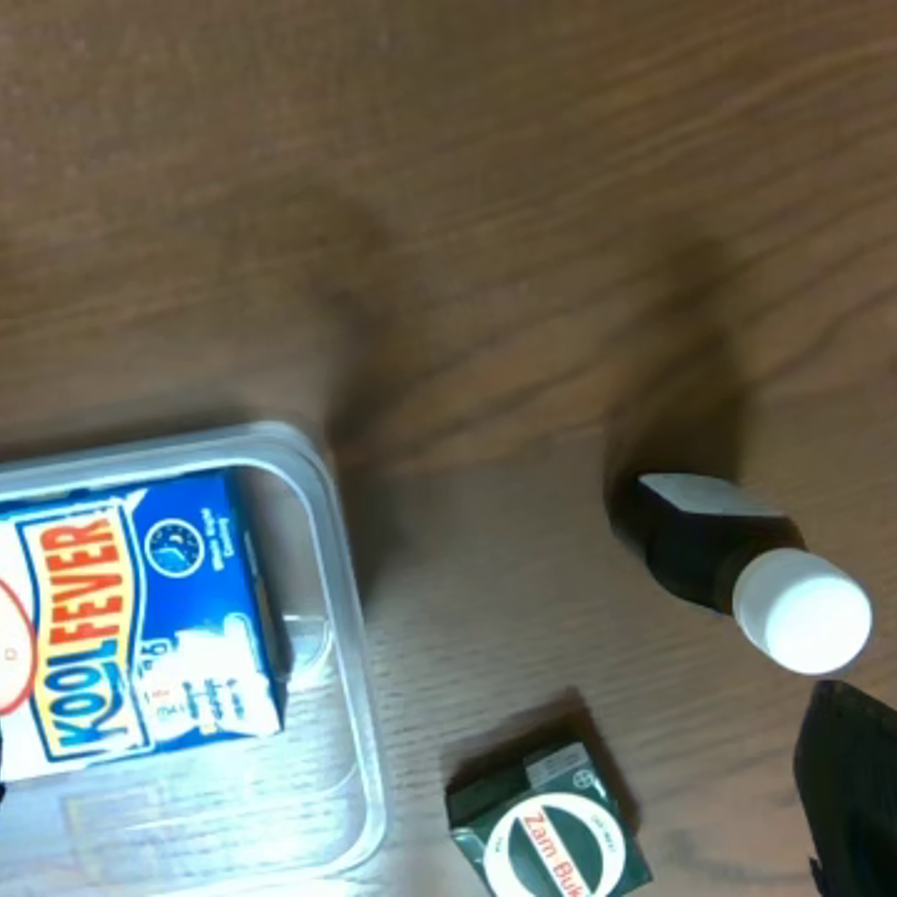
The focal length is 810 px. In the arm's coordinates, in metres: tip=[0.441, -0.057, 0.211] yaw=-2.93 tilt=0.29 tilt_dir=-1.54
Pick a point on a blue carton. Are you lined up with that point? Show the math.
Blue carton: at (80, 594)
Going straight down, the gripper lands at: (369, 452)
Error right in the picture ≈ -0.105 m
Error up in the picture ≈ -0.048 m
Picture right, in the arm's axes = (cos(yaw), sin(yaw)) = (cos(-2.93), sin(-2.93)) = (-0.978, -0.210)
Picture up, in the arm's axes = (-sin(yaw), cos(yaw)) = (0.210, -0.978)
Move = error right · picture right + error up · picture up = -0.105 · (-0.978, -0.210) + (-0.048) · (0.210, -0.978) = (0.093, 0.069) m
Goal = tip + move = (0.441, -0.057) + (0.093, 0.069) = (0.534, 0.012) m
Length of the move = √(0.093² + 0.069²) = 0.116 m
Lined up (within 0.02 m)? 0.116 ≥ 0.02, so no
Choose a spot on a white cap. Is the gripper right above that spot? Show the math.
White cap: at (798, 606)
Going straight down, the gripper lands at: (369, 452)
Error right in the picture ≈ 0.114 m
Error up in the picture ≈ -0.025 m
Picture right, in the arm's axes = (cos(yaw), sin(yaw)) = (cos(-2.93), sin(-2.93)) = (-0.978, -0.210)
Picture up, in the arm's axes = (-sin(yaw), cos(yaw)) = (0.210, -0.978)
Move = error right · picture right + error up · picture up = 0.114 · (-0.978, -0.210) + (-0.025) · (0.210, -0.978) = (-0.117, 0.001) m
Goal = tip + move = (0.441, -0.057) + (-0.117, 0.001) = (0.324, -0.056) m
Length of the move = √((-0.117)² + 0.001²) = 0.117 m
Lined up (within 0.02 m)? 0.117 ≥ 0.02, so no
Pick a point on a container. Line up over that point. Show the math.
Container: at (250, 813)
Going straight down, the gripper lands at: (369, 452)
Error right in the picture ≈ -0.051 m
Error up in the picture ≈ -0.159 m
Picture right, in the arm's axes = (cos(yaw), sin(yaw)) = (cos(-2.93), sin(-2.93)) = (-0.978, -0.210)
Picture up, in the arm's axes = (-sin(yaw), cos(yaw)) = (0.210, -0.978)
Move = error right · picture right + error up · picture up = -0.051 · (-0.978, -0.210) + (-0.159) · (0.210, -0.978) = (0.016, 0.166) m
Goal = tip + move = (0.441, -0.057) + (0.016, 0.166) = (0.457, 0.109) m
Length of the move = √(0.016² + 0.166²) = 0.167 m
Already lined up (within 0.02 m)? 0.167 ≥ 0.02, so no
